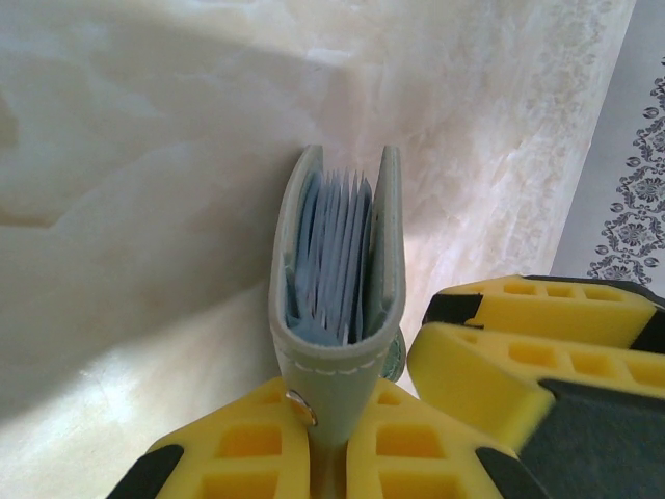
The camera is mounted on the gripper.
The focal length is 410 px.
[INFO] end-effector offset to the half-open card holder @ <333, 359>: 0.0 cm right, 3.3 cm up, 2.4 cm back
